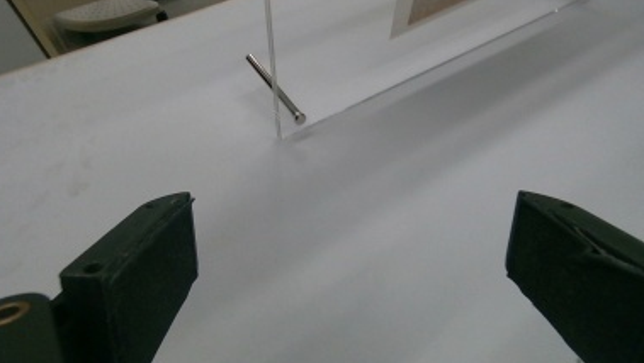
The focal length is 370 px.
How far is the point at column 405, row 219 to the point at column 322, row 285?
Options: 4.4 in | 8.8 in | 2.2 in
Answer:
2.2 in
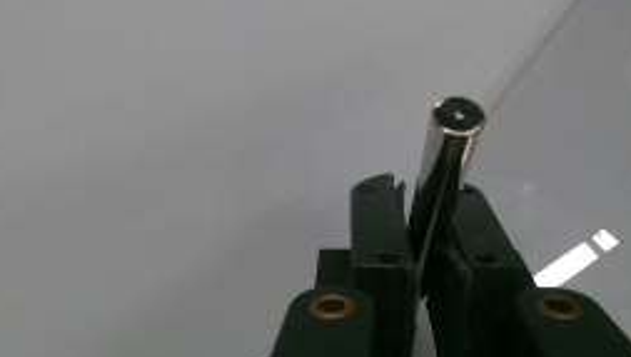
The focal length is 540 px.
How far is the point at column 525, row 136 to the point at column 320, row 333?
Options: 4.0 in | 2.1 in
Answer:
4.0 in
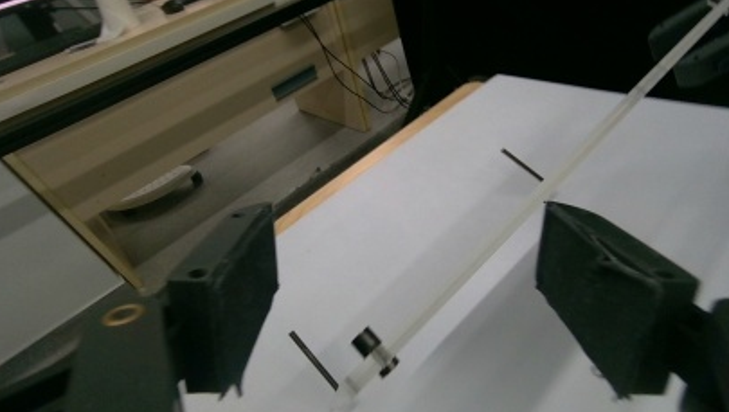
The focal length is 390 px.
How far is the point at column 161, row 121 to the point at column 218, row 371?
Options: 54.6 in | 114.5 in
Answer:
54.6 in
